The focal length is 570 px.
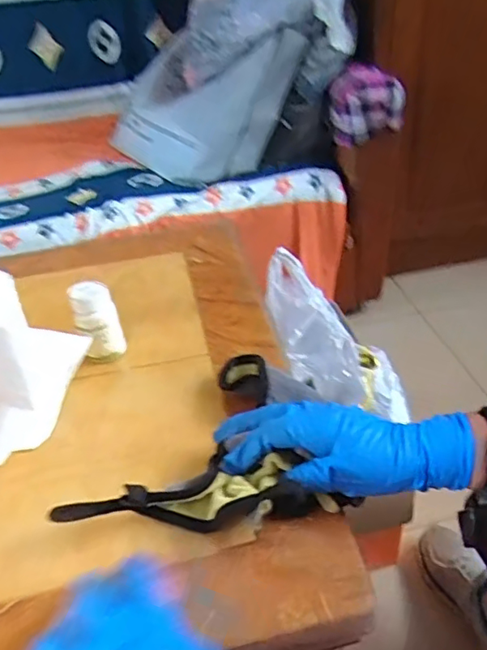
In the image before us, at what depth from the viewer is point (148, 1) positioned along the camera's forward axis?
1436mm

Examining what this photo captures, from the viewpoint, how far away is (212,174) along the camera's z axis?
1.235 metres

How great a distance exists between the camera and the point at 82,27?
1.431m

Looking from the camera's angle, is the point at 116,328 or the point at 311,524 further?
the point at 116,328

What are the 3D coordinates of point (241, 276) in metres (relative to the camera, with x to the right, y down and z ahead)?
(-0.001, -0.060, 0.732)

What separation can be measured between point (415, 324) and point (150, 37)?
3.109 ft

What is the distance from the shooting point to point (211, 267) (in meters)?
0.761

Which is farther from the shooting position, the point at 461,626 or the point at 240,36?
the point at 240,36

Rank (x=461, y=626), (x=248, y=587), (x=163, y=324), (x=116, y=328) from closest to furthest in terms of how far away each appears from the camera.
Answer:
1. (x=248, y=587)
2. (x=116, y=328)
3. (x=163, y=324)
4. (x=461, y=626)

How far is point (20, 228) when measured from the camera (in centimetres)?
115.8

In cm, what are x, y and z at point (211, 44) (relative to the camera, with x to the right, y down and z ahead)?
(-6.3, -57.3, 123.0)

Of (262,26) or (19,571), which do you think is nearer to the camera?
(19,571)

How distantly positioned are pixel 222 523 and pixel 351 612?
0.114 m

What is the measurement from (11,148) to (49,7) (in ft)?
1.127

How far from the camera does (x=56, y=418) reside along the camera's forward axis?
0.514 meters

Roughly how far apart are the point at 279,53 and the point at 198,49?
0.706ft

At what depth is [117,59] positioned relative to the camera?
1.460 meters

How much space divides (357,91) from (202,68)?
330 millimetres

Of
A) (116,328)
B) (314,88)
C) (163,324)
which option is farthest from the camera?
(314,88)

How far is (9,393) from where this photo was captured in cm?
50.3

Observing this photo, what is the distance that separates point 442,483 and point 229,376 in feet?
0.744

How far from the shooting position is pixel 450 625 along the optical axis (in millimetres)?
757

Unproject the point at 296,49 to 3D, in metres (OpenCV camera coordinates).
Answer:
(0.106, -0.539, 1.164)
